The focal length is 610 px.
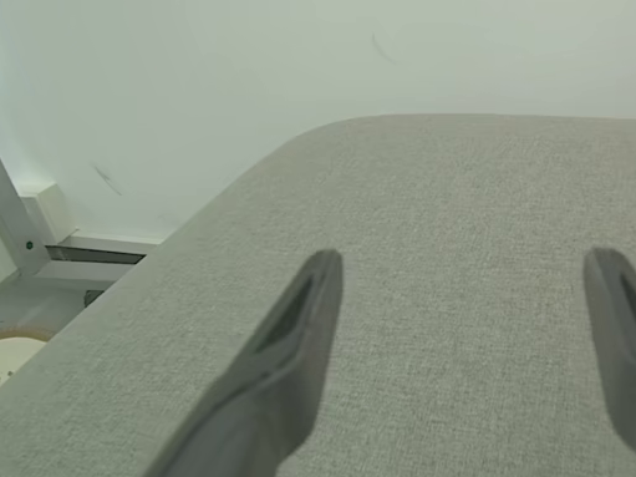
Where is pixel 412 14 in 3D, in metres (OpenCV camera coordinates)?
(0.103, -0.245, 0.664)

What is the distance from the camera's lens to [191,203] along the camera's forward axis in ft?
3.111

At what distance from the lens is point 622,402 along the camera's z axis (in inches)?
3.18

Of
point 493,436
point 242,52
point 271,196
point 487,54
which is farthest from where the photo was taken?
point 242,52

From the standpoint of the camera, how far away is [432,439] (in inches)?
9.38

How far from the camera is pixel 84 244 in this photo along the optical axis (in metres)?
1.074

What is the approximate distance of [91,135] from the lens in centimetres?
96.2

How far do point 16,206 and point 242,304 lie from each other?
0.798m

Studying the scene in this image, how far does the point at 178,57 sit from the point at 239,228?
476 millimetres

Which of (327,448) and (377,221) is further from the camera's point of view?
(377,221)

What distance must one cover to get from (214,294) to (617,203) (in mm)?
238

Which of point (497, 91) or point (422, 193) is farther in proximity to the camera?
point (497, 91)

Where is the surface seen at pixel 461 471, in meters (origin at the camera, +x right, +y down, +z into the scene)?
(0.054, 0.089, 0.224)

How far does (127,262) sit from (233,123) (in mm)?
334

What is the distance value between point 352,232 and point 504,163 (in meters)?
0.121

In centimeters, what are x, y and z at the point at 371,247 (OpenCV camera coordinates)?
(3.2, 0.5, 35.7)

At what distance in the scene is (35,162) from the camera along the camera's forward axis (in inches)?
41.15

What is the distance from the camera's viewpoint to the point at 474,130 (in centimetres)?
47.6

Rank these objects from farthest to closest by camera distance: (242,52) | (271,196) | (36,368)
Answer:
(242,52) → (271,196) → (36,368)

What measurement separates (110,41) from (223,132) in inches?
7.12

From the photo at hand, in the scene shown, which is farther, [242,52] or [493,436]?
[242,52]

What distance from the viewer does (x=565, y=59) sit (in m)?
0.611

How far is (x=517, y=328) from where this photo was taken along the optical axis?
270 millimetres
